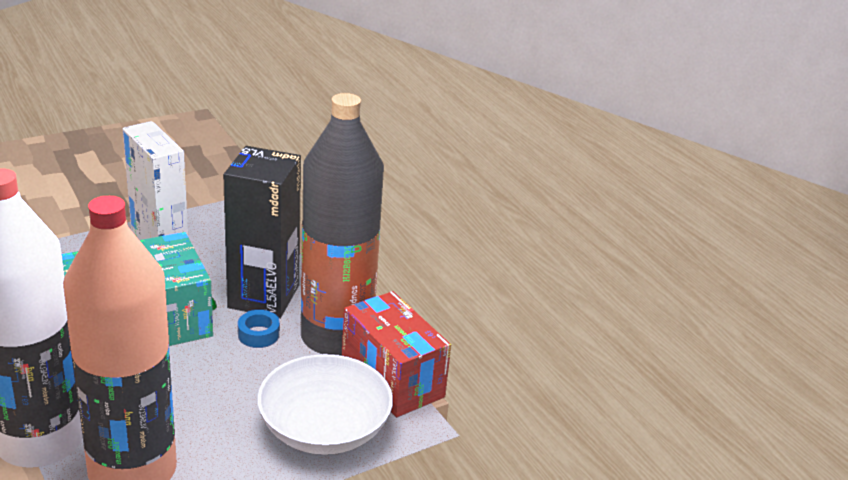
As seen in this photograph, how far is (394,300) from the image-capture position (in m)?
1.239

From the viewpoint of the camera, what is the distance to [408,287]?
9.838ft

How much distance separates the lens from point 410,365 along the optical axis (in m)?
1.157

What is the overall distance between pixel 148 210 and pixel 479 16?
302.4cm

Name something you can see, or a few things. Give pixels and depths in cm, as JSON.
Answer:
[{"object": "bowl", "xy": [324, 403], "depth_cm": 119.3}]

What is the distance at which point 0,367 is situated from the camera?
3.339 feet

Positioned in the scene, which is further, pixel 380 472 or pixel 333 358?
pixel 380 472

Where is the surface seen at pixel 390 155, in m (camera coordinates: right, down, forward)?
(-0.112, -0.283, 3.627)

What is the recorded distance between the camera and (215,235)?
1464 millimetres

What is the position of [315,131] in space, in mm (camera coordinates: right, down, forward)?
(-374, -374, 3731)

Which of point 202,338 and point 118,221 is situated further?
point 202,338

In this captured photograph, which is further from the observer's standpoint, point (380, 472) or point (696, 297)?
point (696, 297)

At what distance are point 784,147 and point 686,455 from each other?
1560 millimetres

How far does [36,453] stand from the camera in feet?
3.541

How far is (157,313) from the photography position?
3.195ft

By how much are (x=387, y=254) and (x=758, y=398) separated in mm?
1091

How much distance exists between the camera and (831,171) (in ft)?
11.926

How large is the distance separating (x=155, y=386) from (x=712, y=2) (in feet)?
9.955
